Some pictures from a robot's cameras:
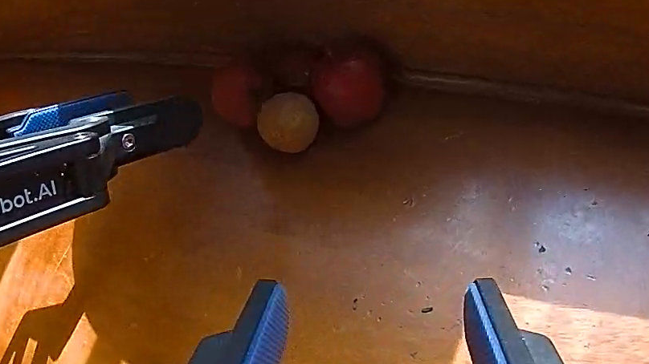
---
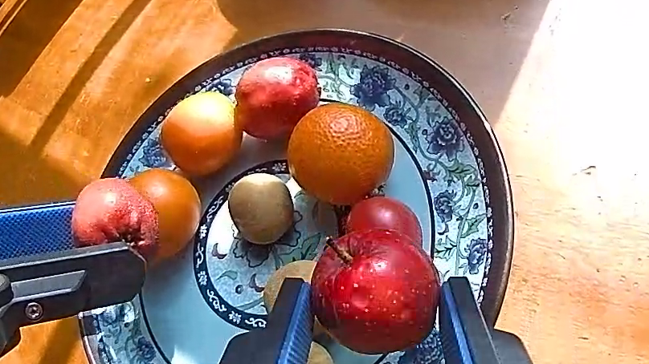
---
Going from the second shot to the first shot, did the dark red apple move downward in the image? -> no
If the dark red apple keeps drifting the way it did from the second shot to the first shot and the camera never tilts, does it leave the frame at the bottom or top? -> top
